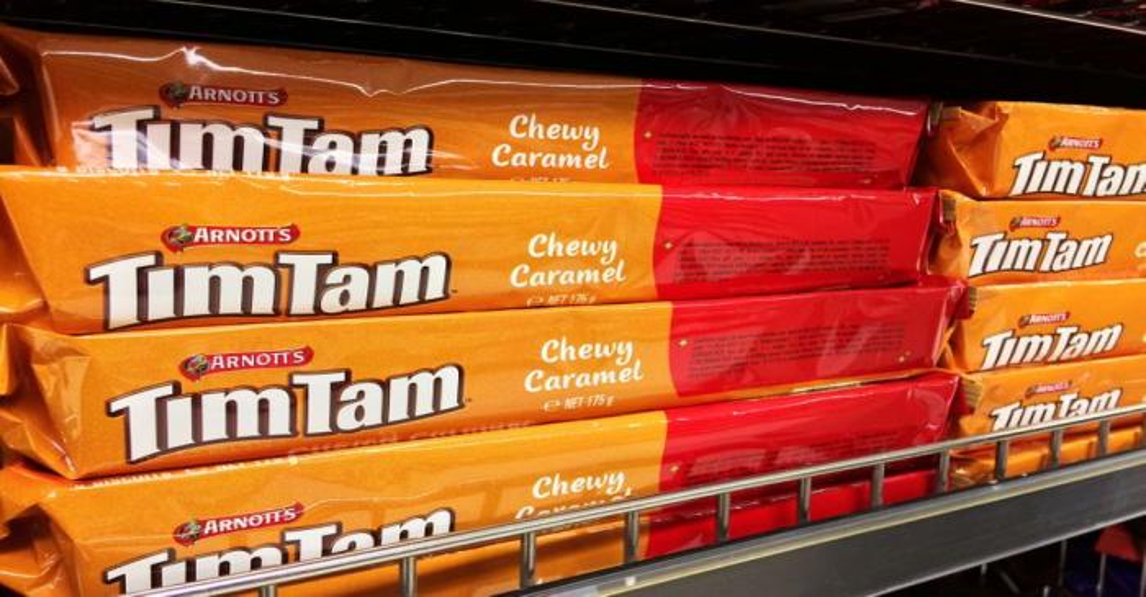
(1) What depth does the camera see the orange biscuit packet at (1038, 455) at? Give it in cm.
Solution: 57.4
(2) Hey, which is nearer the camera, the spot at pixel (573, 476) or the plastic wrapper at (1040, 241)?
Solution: spot at pixel (573, 476)
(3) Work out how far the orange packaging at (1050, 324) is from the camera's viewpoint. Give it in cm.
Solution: 57.2
